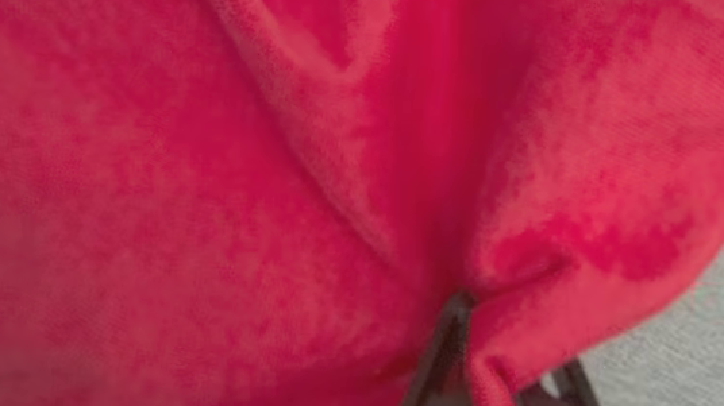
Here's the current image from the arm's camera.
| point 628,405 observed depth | 0.174 metres |
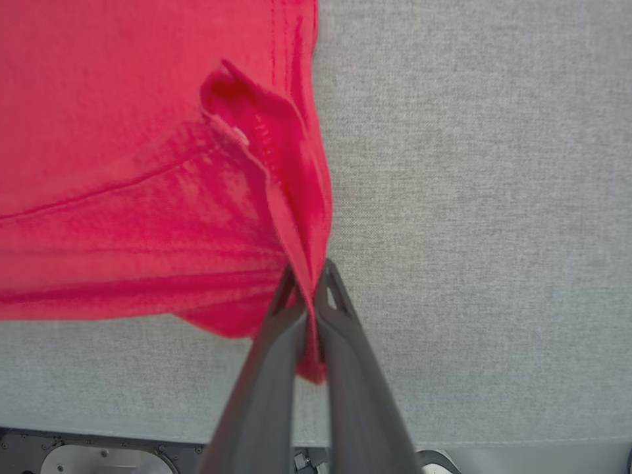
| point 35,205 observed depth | 0.135 metres |
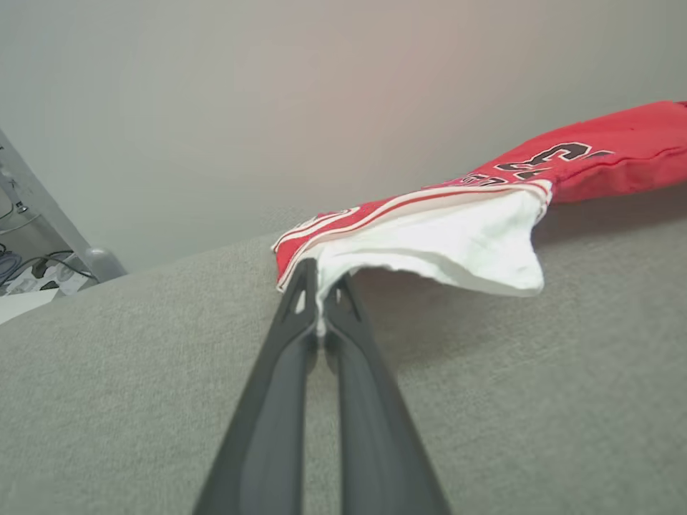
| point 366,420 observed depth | 0.063 metres |
